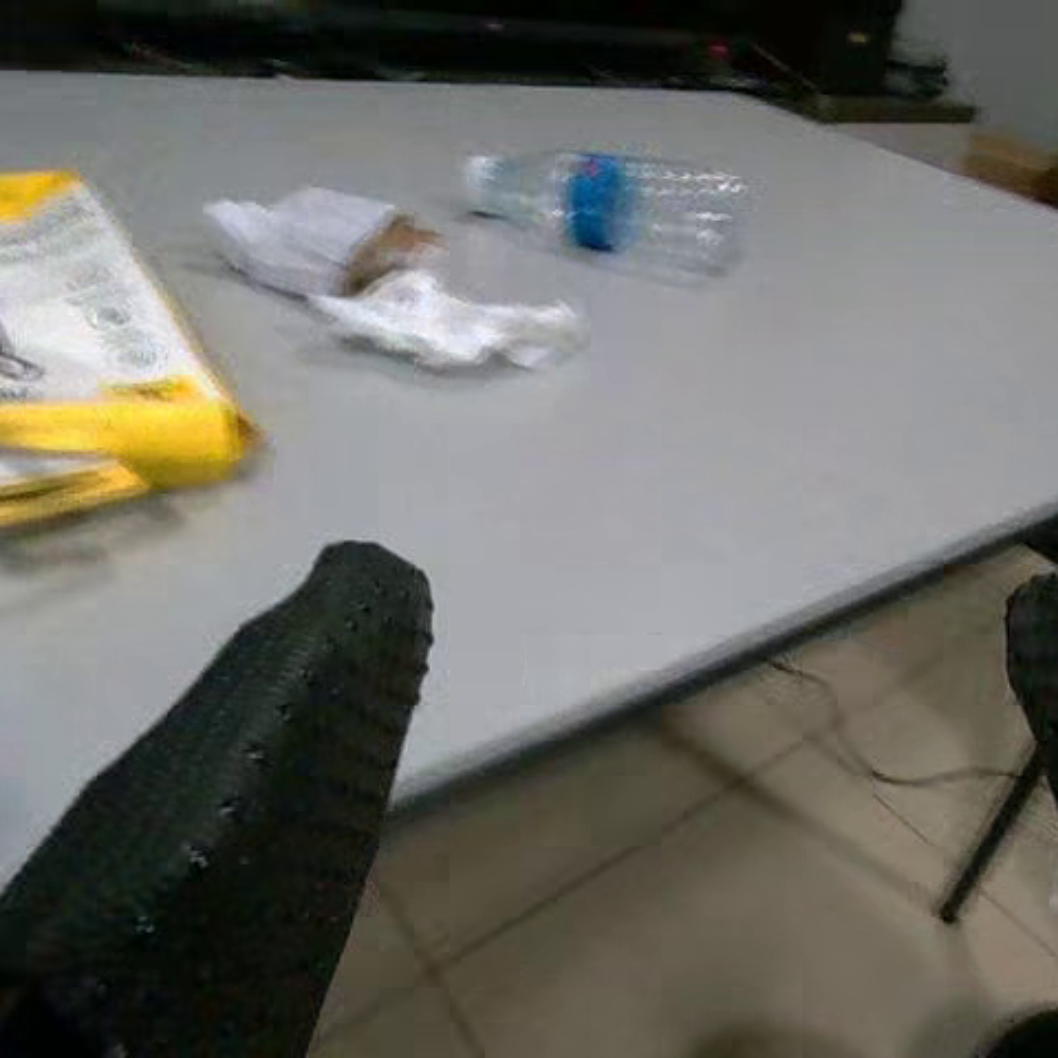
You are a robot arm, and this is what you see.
**Question:** Which way should the wrist shift in the image, left or right, to go from hovering above the yellow package to hovering above the bottle at (668, 214)?
**Answer:** right

**Question:** If the robot finishes with the yellow package and moves on to the bottle at (668, 214), is its sideways motion in the image to the left or right?
**Answer:** right

**Question:** When handing tools across in bottom-to-top image order, which of the yellow package or the bottle at (668, 214) passes over first?
**Answer:** the yellow package

**Question:** By the rule that equal-sized things look smaller with distance, which of two equal-sized objects at these positions would seem smallest, the yellow package or the bottle at (668, 214)?
**Answer:** the bottle

